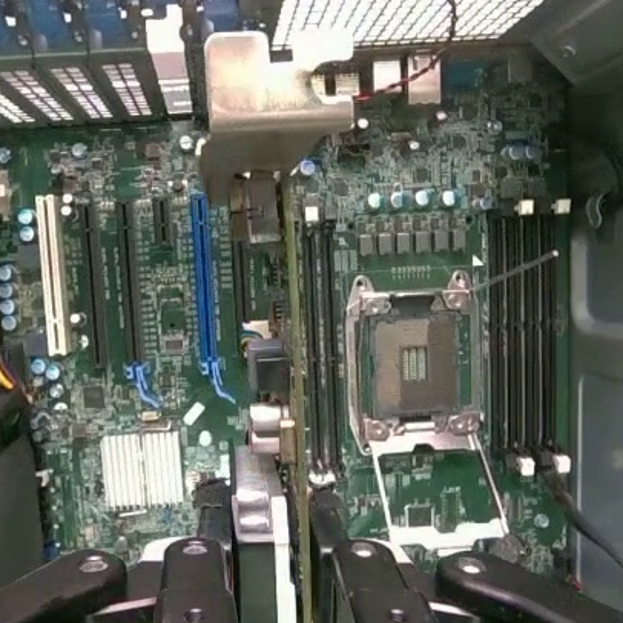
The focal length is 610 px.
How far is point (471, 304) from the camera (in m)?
0.338
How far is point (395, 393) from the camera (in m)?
0.340
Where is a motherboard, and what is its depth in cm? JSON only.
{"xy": [155, 326], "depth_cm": 33.6}
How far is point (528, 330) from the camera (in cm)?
33.8
